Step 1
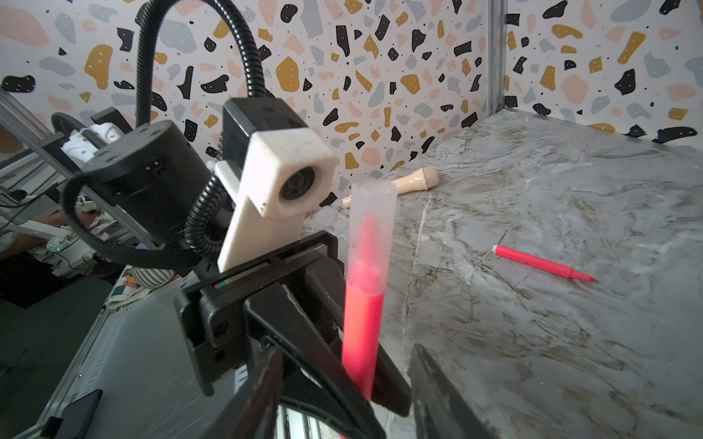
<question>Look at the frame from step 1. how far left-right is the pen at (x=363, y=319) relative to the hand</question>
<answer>0.6 centimetres to the right</answer>
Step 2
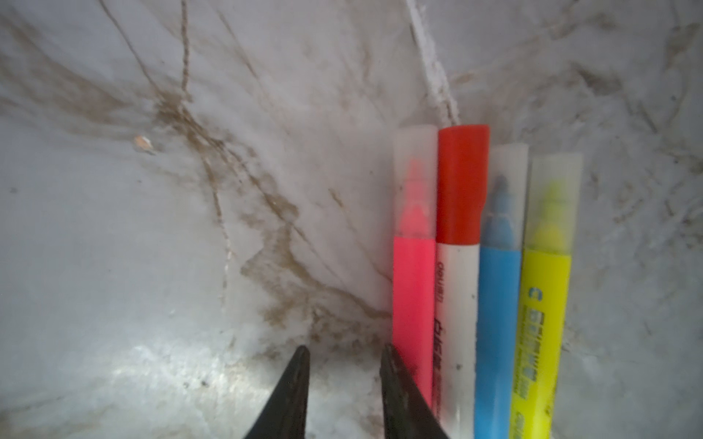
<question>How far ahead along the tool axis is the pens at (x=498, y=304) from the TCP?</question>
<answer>0.7 centimetres</answer>
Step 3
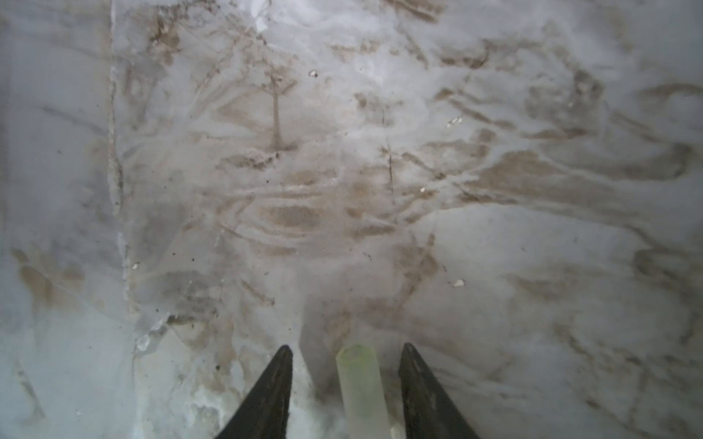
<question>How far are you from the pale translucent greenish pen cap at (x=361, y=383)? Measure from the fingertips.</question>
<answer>1.2 centimetres</answer>
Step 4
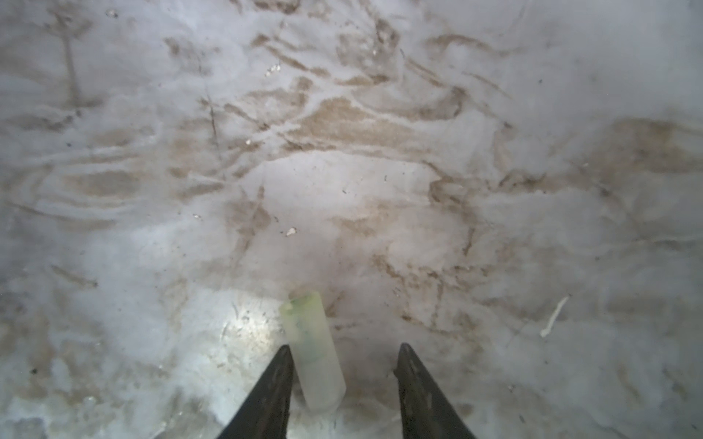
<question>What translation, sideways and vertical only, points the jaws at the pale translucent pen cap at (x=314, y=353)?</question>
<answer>1.3 centimetres to the left; 0.1 centimetres up</answer>
